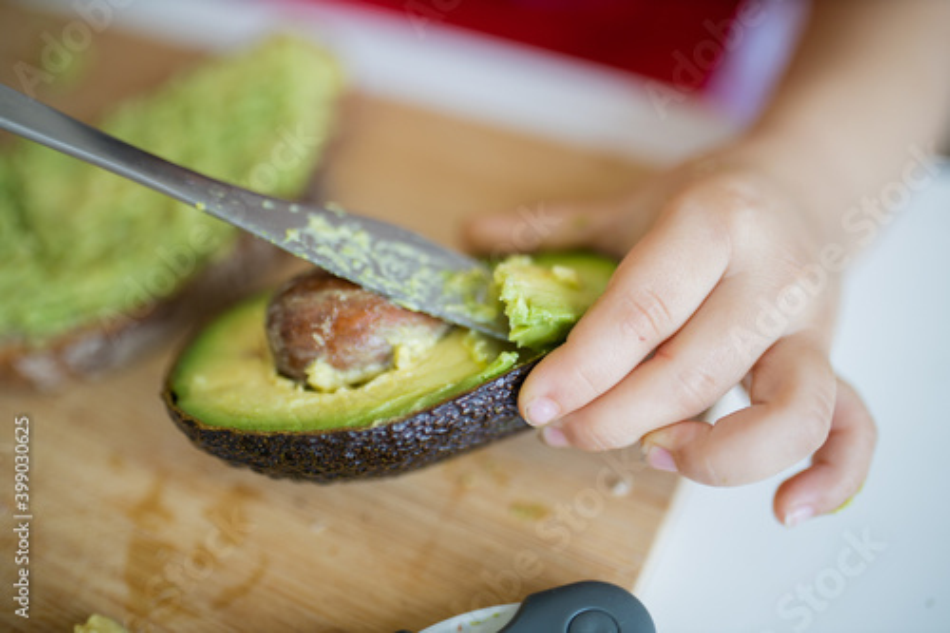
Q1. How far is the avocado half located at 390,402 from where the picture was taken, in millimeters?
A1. 212

